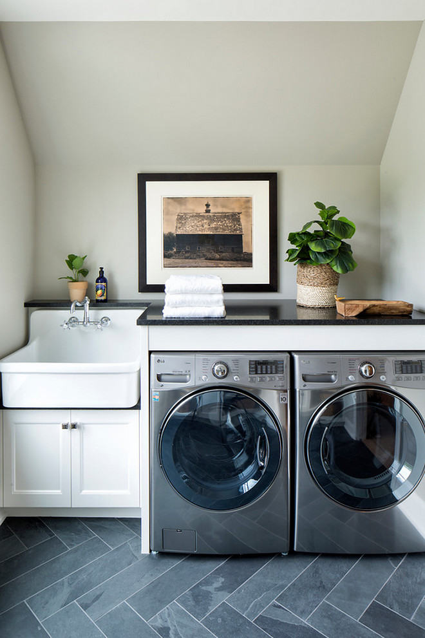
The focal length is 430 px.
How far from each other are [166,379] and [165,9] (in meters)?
1.73

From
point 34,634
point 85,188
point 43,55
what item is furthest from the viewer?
point 85,188

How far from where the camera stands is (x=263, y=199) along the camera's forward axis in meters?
2.67

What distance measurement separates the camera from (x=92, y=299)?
8.86 feet

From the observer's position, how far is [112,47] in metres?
2.19

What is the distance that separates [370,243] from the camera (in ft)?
8.93

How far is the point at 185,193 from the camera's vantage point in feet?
8.73

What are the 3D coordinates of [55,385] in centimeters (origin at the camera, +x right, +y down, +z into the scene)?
(-74, 31, 202)

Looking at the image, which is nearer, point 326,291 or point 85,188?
point 326,291

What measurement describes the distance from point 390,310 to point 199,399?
0.97m

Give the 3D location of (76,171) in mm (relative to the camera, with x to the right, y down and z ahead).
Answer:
(-851, -926, 2670)

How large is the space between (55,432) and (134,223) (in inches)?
53.2

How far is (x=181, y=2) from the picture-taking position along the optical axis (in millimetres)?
1953

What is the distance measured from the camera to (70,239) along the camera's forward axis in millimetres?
2688

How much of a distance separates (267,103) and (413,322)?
4.81ft

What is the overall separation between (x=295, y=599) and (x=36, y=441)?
1.34 metres

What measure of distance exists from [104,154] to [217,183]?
0.72 meters

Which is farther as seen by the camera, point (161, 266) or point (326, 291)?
point (161, 266)

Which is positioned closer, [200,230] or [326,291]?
[326,291]

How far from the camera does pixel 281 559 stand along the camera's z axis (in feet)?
6.19

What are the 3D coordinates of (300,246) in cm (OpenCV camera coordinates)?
(46, -38, 224)

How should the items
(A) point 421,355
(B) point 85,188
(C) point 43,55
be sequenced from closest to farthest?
(A) point 421,355
(C) point 43,55
(B) point 85,188

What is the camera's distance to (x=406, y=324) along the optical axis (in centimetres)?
187
